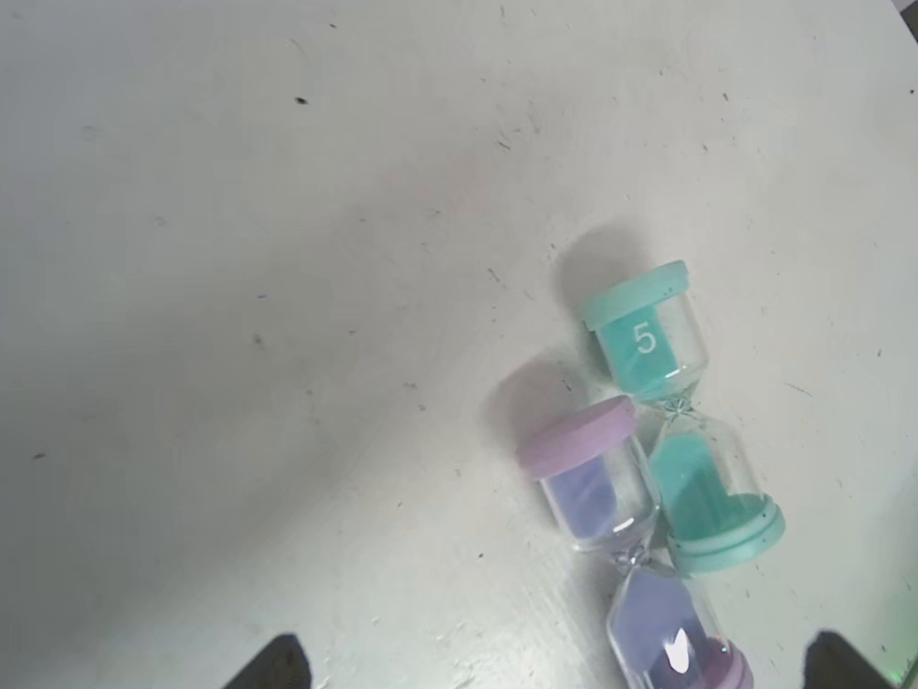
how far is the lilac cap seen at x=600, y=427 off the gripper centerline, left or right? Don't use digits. right by twenty-nine millimetres
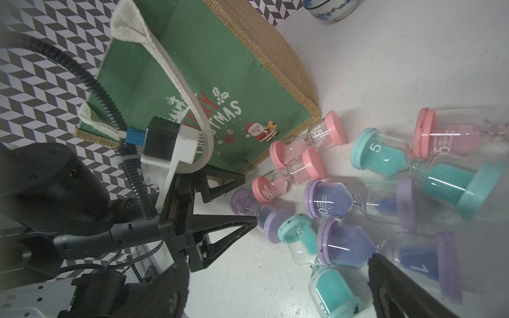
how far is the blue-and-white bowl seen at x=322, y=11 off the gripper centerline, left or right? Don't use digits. right by one hundred two millimetres
